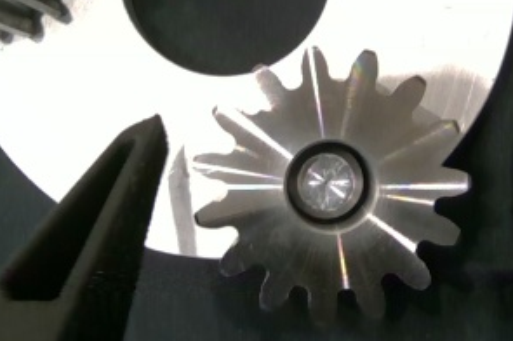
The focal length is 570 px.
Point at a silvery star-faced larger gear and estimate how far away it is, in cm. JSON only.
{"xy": [333, 173], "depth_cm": 10.5}
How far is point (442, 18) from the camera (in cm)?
13.3
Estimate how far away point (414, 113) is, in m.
0.108
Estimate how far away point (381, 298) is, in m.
0.103
